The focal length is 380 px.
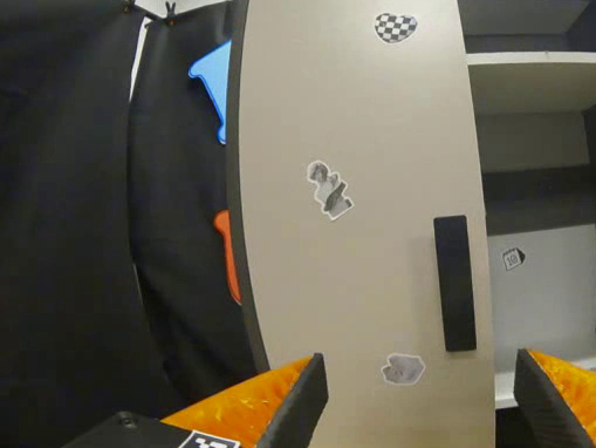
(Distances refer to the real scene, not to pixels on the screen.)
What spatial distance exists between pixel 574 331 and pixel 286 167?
0.61 metres

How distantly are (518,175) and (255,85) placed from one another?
46.5 cm

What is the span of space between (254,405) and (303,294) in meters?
0.26

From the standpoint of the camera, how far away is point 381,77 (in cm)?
34.1

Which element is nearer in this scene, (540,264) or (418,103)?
(418,103)

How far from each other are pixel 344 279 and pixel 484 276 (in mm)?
134

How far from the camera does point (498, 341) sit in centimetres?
59.0

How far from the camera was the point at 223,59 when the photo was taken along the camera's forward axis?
918 millimetres

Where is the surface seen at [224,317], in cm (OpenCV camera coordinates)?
(-19.7, 25.9, 90.9)

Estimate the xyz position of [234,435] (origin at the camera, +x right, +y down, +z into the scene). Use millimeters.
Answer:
(-25, 70, 96)

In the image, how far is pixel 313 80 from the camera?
36.4cm

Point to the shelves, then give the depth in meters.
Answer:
(554, 68), 0.305 meters

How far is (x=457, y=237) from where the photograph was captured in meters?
0.31

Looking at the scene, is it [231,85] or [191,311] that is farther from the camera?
[191,311]

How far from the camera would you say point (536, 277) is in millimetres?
556

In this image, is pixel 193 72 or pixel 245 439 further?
pixel 193 72

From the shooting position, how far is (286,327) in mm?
386

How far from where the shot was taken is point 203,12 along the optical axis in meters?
0.95
